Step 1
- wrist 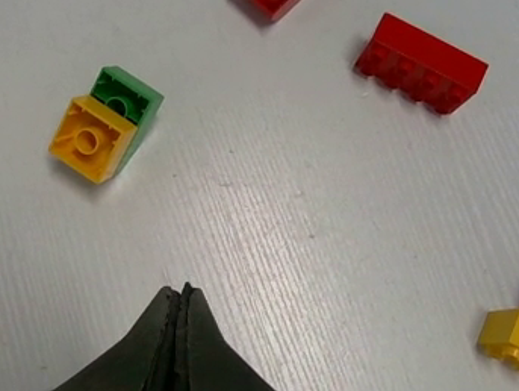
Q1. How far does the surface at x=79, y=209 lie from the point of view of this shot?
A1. 31.5 centimetres

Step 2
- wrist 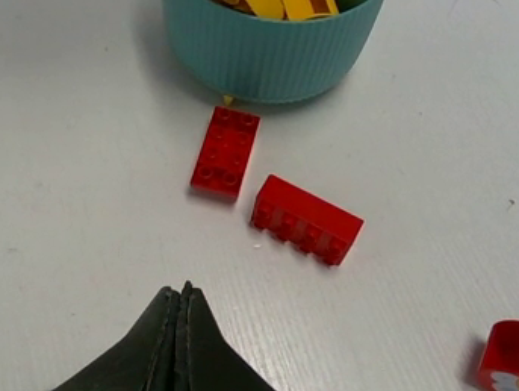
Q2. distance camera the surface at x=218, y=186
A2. 37.7 centimetres

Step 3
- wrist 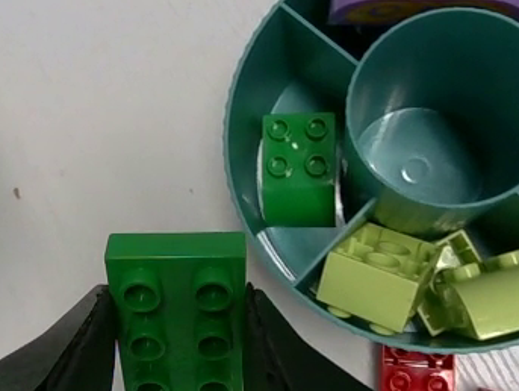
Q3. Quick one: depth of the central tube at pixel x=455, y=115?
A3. 25.9 centimetres

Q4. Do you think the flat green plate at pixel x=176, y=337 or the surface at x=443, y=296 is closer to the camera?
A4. the flat green plate at pixel x=176, y=337

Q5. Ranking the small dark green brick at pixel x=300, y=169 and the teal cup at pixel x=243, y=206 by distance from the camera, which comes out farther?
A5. the small dark green brick

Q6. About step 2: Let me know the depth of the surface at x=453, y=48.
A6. 48.7 centimetres

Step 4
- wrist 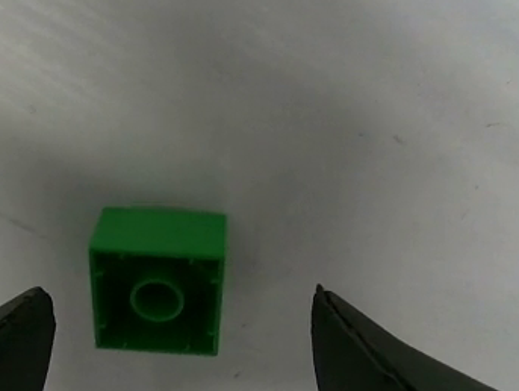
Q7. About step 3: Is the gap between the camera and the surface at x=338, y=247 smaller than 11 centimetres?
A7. nope

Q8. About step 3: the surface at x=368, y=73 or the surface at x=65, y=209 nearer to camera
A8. the surface at x=368, y=73

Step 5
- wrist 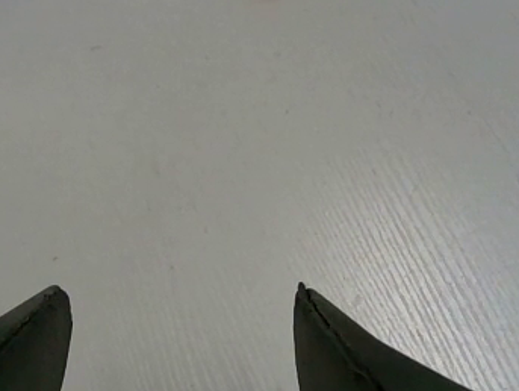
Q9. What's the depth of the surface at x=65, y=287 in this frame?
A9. 32.8 centimetres

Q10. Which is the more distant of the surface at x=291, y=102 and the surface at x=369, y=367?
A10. the surface at x=291, y=102

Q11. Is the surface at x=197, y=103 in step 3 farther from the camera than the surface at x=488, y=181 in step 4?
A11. yep

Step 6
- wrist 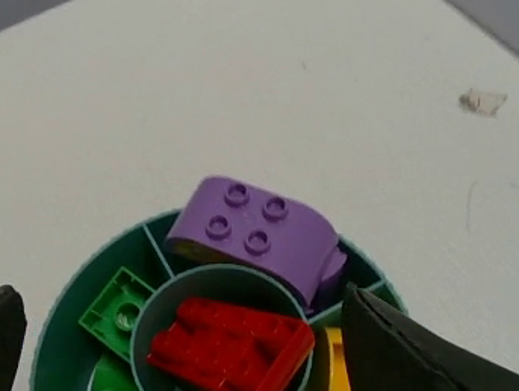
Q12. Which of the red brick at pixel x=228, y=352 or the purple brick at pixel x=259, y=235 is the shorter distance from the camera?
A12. the red brick

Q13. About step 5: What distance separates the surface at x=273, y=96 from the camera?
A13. 35.6 centimetres

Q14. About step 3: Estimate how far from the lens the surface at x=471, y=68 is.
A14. 21.5 centimetres

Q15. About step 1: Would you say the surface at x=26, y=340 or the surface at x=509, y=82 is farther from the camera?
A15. the surface at x=509, y=82

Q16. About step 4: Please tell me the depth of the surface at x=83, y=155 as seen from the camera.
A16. 14.6 centimetres

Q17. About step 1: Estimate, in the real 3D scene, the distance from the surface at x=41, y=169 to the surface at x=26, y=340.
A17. 9.3 centimetres

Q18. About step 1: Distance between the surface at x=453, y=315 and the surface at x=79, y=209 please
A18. 21.2 centimetres

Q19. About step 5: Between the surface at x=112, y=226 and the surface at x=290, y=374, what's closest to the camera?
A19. the surface at x=290, y=374

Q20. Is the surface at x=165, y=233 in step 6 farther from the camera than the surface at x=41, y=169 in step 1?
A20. nope

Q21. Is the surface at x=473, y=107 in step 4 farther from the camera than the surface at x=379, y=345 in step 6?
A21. yep

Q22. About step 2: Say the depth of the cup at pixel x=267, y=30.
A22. 35.5 centimetres

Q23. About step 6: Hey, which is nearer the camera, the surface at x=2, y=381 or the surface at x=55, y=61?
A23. the surface at x=2, y=381

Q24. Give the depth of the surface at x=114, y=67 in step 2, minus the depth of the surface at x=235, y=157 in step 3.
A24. 21.2 centimetres

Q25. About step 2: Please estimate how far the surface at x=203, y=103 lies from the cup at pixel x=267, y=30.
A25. 9.2 centimetres

